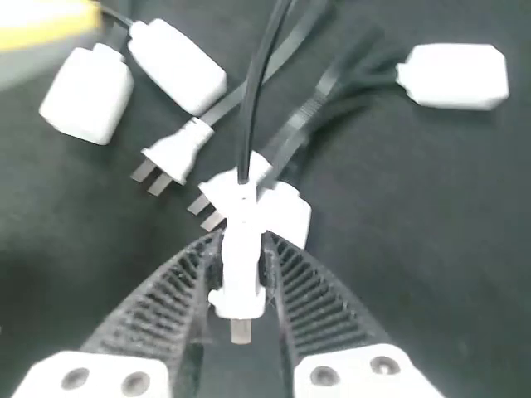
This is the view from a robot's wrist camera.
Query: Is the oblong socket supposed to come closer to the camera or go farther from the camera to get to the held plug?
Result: closer
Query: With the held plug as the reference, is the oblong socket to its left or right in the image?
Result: right
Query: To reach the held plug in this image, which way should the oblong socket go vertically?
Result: down
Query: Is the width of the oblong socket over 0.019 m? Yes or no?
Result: Yes
